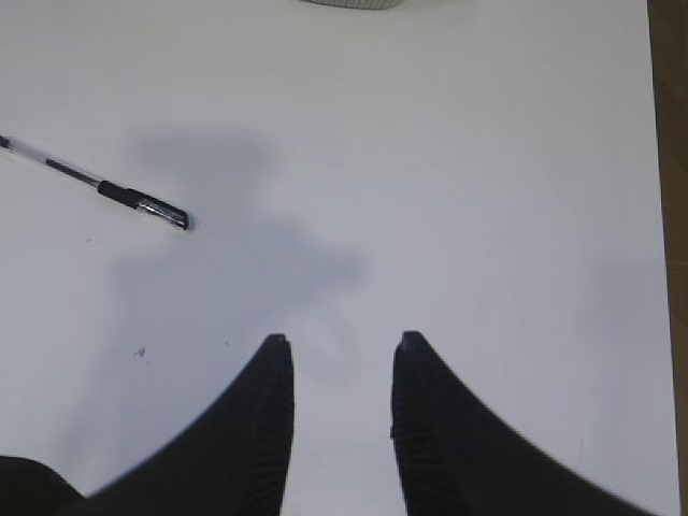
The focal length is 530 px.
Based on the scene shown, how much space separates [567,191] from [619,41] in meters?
0.16

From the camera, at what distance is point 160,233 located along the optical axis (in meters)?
0.38

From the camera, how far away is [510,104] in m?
0.45

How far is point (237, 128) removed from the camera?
41.0cm

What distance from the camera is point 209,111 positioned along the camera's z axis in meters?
0.41

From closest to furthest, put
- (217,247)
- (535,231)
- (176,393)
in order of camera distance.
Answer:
(176,393)
(217,247)
(535,231)

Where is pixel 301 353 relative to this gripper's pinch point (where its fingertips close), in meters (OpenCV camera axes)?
(-0.030, 0.056, 0.251)

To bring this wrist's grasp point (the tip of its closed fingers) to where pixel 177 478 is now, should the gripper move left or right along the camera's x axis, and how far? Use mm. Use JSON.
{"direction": "left", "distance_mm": 20}

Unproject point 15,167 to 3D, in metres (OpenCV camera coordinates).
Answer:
(-0.237, -0.051, 0.381)

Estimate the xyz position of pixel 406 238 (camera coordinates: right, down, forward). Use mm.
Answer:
(46, 0, 404)

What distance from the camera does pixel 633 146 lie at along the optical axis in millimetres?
448

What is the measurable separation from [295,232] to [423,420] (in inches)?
12.32

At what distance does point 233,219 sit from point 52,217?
0.12m

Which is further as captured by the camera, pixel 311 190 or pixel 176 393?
pixel 311 190

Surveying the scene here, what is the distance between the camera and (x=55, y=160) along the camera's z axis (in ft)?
1.26

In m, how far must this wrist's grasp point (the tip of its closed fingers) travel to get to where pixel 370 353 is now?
0.26

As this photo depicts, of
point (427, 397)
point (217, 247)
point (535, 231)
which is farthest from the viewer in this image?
point (535, 231)

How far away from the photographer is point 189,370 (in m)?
0.36

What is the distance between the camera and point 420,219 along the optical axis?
0.41 m

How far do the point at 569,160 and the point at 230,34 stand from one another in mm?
295

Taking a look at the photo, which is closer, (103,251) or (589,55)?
(103,251)

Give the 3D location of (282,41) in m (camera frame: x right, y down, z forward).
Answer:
(-0.052, -0.161, 0.434)

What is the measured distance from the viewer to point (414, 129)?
429 mm

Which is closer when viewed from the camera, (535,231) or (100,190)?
(100,190)

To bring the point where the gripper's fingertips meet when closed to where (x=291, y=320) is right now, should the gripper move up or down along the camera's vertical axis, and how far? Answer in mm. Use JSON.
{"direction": "down", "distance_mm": 34}

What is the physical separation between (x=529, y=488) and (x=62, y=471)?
1.179ft

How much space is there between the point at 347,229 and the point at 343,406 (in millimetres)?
128
